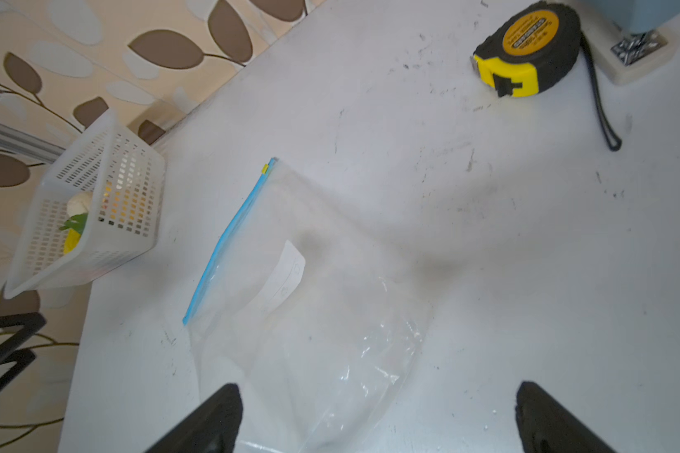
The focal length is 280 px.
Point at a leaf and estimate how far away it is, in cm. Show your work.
Position in the image: (162, 47)
Edge pixels: (160, 65), (174, 31)
Apparent size = √((174 − 160)² + (65 − 31)²) = 37 px
Real size ≈ 7.0 cm
Distance = focal length × real size ÷ apparent size = 280 × 7.0 ÷ 37 = 53.0 cm
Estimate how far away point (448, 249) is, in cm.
25.2
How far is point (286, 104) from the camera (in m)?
0.43
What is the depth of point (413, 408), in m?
0.23
